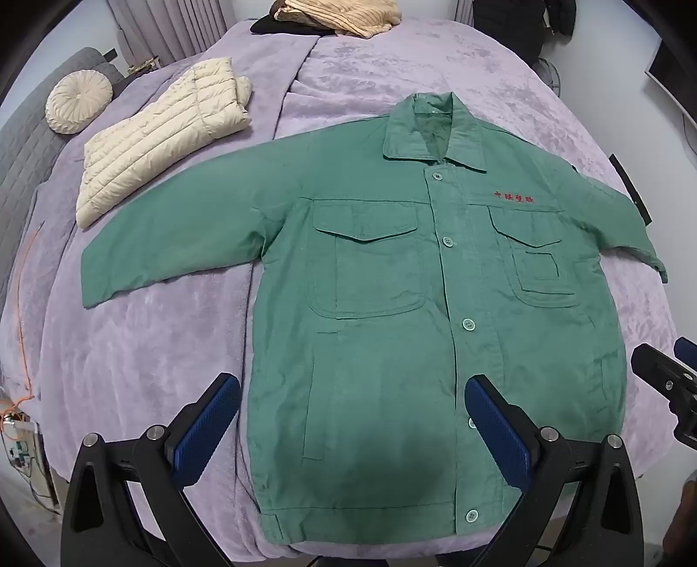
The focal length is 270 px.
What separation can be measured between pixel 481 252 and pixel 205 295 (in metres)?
0.372

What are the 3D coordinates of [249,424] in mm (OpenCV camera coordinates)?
(-112, 143, 262)

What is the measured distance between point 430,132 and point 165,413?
602 millimetres

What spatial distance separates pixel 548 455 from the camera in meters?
0.052

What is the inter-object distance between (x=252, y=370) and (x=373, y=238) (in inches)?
8.66

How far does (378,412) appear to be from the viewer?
0.263 m

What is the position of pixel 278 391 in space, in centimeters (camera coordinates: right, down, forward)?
(-7.9, 10.4, 27.3)

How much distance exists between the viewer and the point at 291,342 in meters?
0.294

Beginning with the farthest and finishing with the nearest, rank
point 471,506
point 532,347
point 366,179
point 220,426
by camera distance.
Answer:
point 366,179
point 532,347
point 471,506
point 220,426

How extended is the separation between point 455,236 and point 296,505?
1.272ft

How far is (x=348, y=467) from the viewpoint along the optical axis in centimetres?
24.2

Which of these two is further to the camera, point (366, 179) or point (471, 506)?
point (366, 179)

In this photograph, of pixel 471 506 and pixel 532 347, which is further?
pixel 532 347

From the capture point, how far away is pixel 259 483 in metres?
0.235

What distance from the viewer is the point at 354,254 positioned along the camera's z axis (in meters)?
0.333

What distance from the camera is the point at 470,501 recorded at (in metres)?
0.206

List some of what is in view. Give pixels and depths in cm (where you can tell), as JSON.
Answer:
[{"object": "grey sofa", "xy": [26, 165]}, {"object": "folded cream puffer jacket", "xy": [160, 135], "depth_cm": 33.6}, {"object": "round cream cushion", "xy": [78, 100]}, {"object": "green button-up work jacket", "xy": [392, 279], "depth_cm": 31.8}, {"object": "purple blanket", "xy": [144, 349], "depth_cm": 29.4}]

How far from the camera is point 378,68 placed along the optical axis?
0.511 metres
